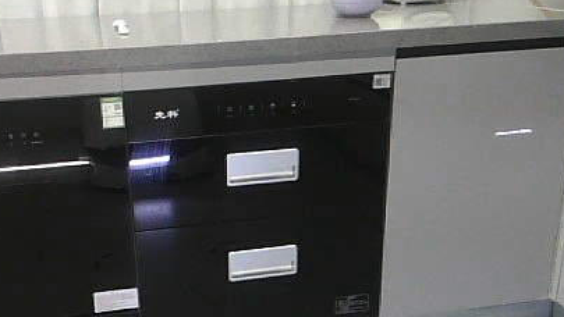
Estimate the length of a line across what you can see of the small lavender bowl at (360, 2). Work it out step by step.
Physical span ≈ 11.6 cm
Edge pixels: (332, 2), (382, 2)
Span in the image = 382 − 332 = 50 px
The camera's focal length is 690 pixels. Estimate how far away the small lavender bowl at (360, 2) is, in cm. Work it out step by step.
Depth = focal length × physical span / span in the image = 690 × 11.6 / 50 = 160.1 cm
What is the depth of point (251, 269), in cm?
162.2
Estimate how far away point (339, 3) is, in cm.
165.9
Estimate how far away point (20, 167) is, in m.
1.414
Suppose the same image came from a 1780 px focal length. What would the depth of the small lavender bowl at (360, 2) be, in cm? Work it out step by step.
Depth = focal length × physical span / span in the image = 1780 × 11.6 / 50 = 413.0 cm
